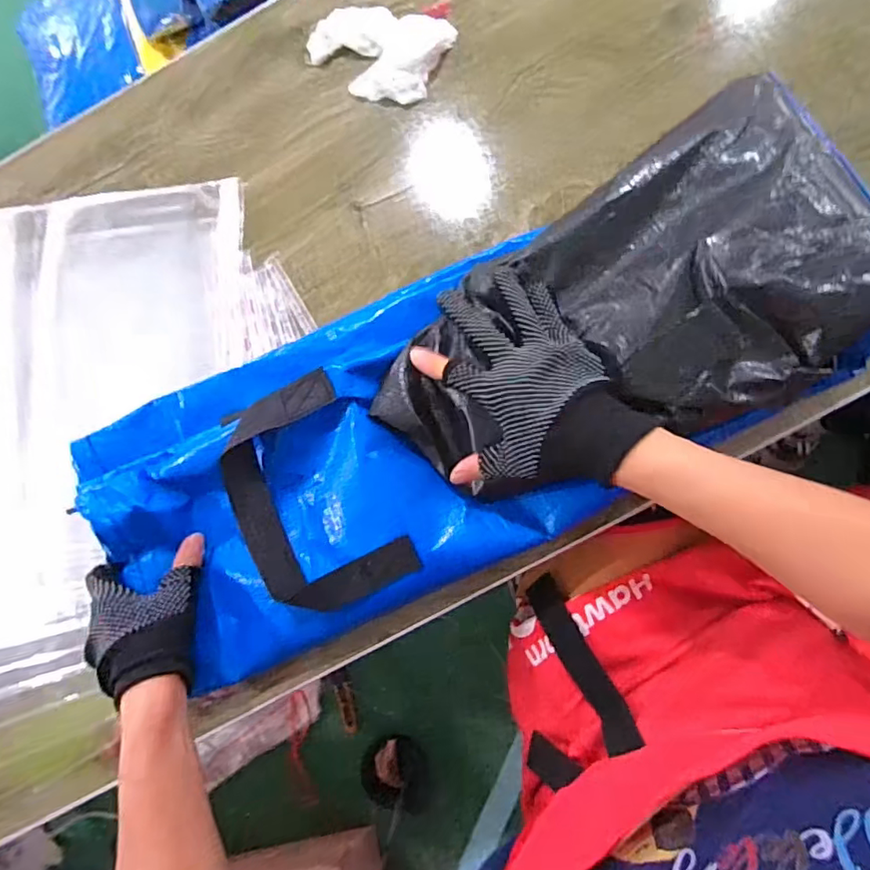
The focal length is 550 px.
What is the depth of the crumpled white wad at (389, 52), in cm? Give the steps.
Edges: (305, 44), (454, 44)
True span ≈ 13.9 cm
Span in the image = 454 − 305 = 149 px
Depth = focal length × true span / span in the image = 550 × 13.9 / 149 = 51.3 cm
